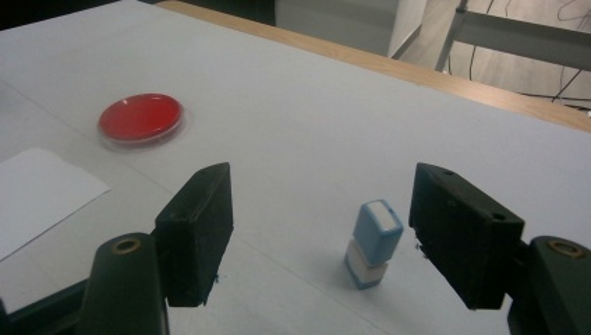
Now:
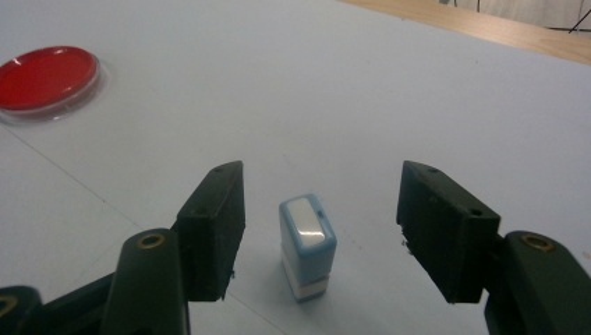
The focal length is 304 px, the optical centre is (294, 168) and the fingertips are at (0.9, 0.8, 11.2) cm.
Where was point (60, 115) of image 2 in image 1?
[152, 147]
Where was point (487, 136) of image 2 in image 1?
[492, 176]
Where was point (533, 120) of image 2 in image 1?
[527, 166]
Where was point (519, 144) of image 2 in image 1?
[518, 183]
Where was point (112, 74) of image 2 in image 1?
[190, 120]
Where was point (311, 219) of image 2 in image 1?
[385, 214]
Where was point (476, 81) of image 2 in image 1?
[479, 135]
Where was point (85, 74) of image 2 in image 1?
[173, 118]
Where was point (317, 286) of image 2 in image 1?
[378, 273]
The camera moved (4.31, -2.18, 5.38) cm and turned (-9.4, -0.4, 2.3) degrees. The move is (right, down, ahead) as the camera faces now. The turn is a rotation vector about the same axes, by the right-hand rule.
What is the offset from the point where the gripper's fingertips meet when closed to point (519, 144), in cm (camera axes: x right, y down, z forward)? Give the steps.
Match in image 1: (518, 183)
Lens distortion: small
Without the rotation = (518, 183) rotated by (9.4, 0.4, -2.3) degrees = (522, 124)
Shift in y = 124 - 144 = -20 px
Pixels from centre = 124 - 168 = -44 px
Depth = (focal length * move down - pixels from centre * move ahead) / shift = (304 * (-2.18) - (-44) * 5.38) / (-20) = (-662.72 - (-236.72)) / (-20) = -426 / (-20) = 21.3 cm
Right of the camera: about 16.0 cm
Down from the camera: about -1.7 cm
Offset = (right, down, depth) - fingertips = (16.0, -1.7, 21.3) - (0.9, 0.8, 11.2) = (15.1, -2.5, 10.1) cm
Between the fingers? no
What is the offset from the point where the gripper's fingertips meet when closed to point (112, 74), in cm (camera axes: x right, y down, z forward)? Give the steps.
Match in image 1: (190, 120)
Lens distortion: small
Without the rotation = (190, 120) rotated by (9.4, 0.4, -2.3) degrees = (185, 72)
Shift in x = 185 - 112 = 73 px
Pixels from centre = 185 - 294 = -109 px
Depth = (focal length * move right - pixels from centre * move ahead) / shift = (304 * 4.31 - (-109) * 5.38) / 73 = (1310.24 - (-586.42)) / 73 = 1896.66 / 73 = 26.0 cm
Right of the camera = (x - centre x) * depth / focal length = (112 - 294) * 26.0 / 304 = -15.6 cm
Down from the camera = (y - centre y) * depth / focal length = (74 - 168) * 26.0 / 304 = -8.0 cm
Offset = (right, down, depth) - fingertips = (-15.6, -8.0, 26.0) - (0.9, 0.8, 11.2) = (-16.5, -8.8, 14.8) cm
Between the fingers? no
